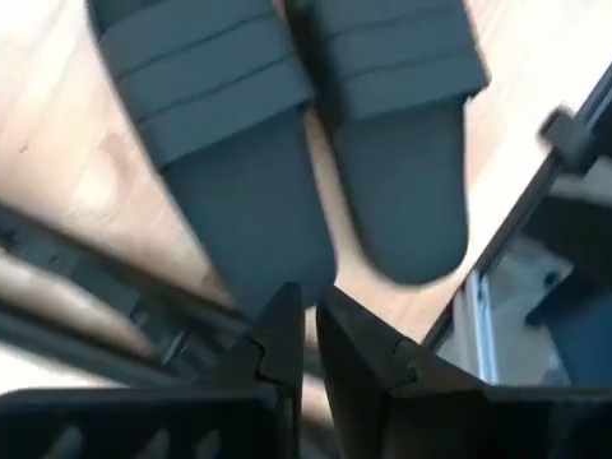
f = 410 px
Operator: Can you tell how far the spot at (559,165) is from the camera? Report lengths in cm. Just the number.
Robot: 32.6
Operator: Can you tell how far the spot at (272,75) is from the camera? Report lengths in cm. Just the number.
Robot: 19.8
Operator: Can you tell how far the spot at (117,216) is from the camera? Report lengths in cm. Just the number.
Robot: 23.7
